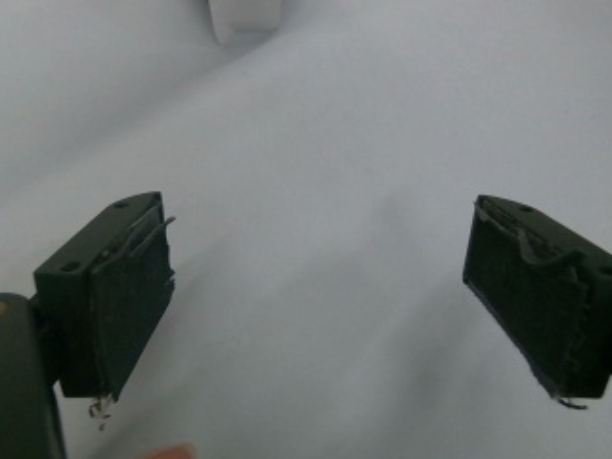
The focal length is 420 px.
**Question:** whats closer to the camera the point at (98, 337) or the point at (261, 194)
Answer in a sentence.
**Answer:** That's the point at (98, 337).

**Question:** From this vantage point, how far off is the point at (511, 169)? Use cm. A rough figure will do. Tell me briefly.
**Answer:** 15 cm.

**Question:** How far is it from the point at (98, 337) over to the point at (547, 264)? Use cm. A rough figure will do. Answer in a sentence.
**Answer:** That's roughly 8 cm.

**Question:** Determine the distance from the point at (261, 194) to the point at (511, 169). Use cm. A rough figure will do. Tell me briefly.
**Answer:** Somewhere around 9 cm.

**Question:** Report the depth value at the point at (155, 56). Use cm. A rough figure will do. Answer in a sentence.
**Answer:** That's 15 cm.

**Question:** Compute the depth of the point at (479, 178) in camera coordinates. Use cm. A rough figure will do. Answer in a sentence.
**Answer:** The depth is 15 cm.

